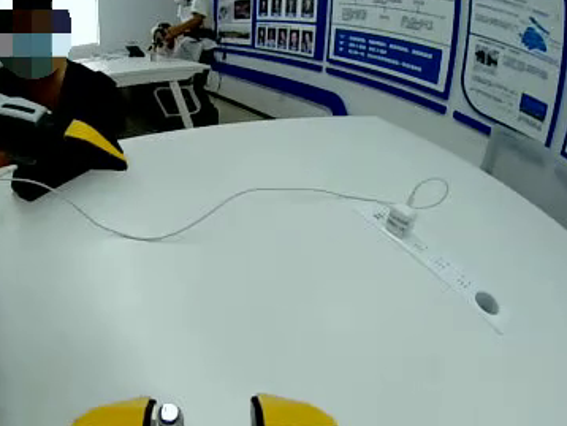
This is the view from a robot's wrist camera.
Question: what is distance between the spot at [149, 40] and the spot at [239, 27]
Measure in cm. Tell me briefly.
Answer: Straight line: 126 cm.

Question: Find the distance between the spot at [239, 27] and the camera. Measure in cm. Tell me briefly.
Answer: It's 361 cm away.

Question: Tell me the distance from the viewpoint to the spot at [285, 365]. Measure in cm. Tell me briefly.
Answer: It's 26 cm away.

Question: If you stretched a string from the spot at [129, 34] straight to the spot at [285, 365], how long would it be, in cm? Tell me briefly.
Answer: My estimate is 461 cm.

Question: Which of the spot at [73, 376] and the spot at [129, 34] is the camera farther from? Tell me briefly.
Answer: That would be the spot at [129, 34].

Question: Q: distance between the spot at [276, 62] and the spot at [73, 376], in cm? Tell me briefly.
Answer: It comes to 355 cm.

